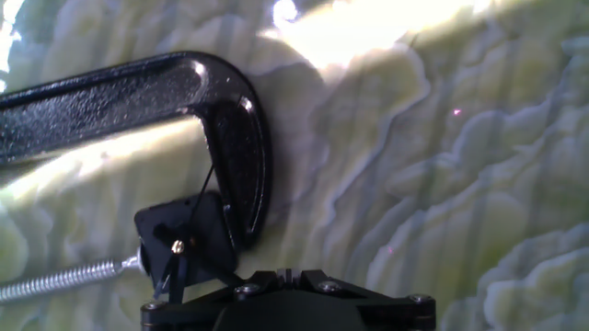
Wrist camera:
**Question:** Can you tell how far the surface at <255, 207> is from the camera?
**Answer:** 265mm

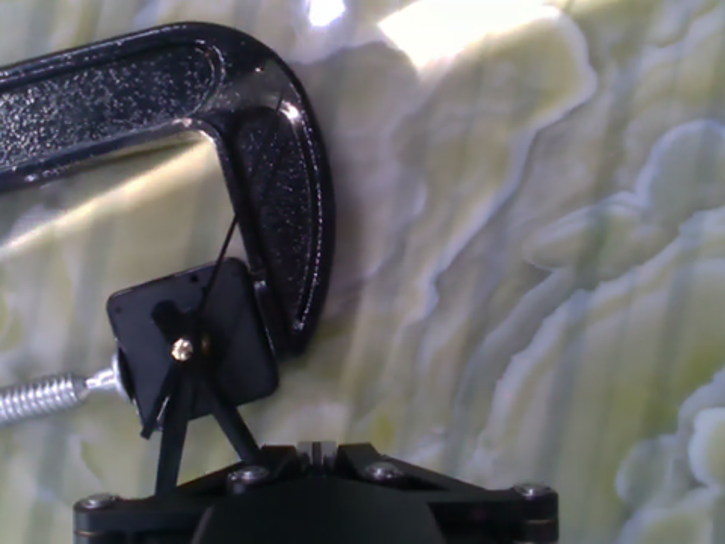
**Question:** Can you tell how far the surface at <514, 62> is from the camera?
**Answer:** 281mm

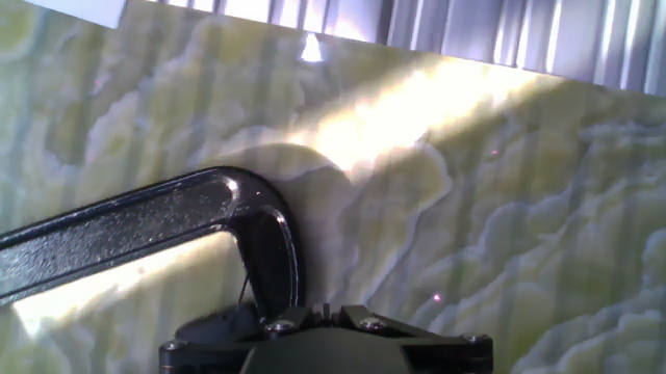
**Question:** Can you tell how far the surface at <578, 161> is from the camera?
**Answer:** 341mm

